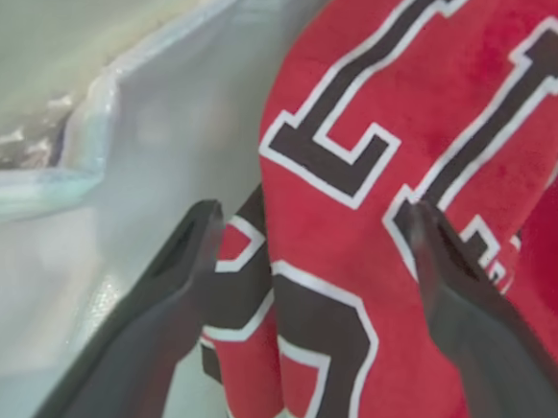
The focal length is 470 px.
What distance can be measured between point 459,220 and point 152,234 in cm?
8.4

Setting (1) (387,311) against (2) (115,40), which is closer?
(2) (115,40)

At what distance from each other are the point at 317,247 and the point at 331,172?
1.8 cm

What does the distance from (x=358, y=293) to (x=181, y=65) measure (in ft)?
0.209

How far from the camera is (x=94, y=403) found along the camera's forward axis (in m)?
0.065

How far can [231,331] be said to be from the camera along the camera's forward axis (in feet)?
0.366

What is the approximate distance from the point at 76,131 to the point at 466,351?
83mm

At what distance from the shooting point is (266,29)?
0.349ft

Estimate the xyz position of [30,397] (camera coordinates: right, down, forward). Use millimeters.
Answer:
(-69, 53, 134)

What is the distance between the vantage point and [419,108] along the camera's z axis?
100 mm

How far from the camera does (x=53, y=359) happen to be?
0.137 metres

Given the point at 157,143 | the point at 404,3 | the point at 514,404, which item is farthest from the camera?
the point at 157,143

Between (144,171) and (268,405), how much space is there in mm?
65

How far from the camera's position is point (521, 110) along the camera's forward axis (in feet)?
0.308

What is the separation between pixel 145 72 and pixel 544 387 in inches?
3.47

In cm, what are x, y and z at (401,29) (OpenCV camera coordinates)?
(2.5, -3.7, 9.3)

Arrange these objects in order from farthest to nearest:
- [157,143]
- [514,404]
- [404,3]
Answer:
1. [157,143]
2. [404,3]
3. [514,404]

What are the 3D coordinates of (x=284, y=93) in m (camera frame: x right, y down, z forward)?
(0.001, -0.026, 0.104)

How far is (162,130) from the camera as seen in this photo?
0.110 m

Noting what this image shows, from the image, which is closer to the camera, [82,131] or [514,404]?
[514,404]

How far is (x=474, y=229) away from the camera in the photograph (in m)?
0.106

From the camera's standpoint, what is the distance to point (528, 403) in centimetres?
6.4
